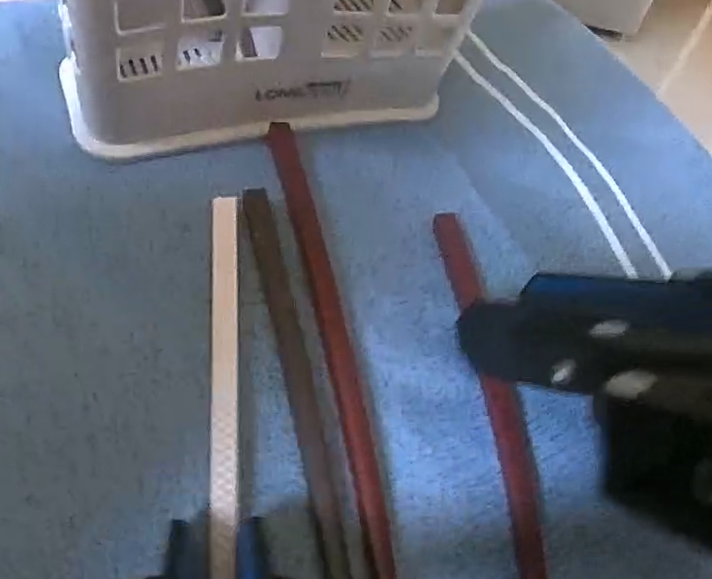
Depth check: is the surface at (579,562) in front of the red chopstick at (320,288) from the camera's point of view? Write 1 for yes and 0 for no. 1
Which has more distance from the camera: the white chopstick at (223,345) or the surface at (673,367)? The white chopstick at (223,345) is more distant.
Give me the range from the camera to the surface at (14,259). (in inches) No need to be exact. About 5 inches from the camera.
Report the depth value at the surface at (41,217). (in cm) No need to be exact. It's roughly 15 centimetres from the lens.
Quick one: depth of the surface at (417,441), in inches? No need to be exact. Depth: 6 inches.
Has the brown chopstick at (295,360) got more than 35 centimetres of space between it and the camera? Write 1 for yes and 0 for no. 0
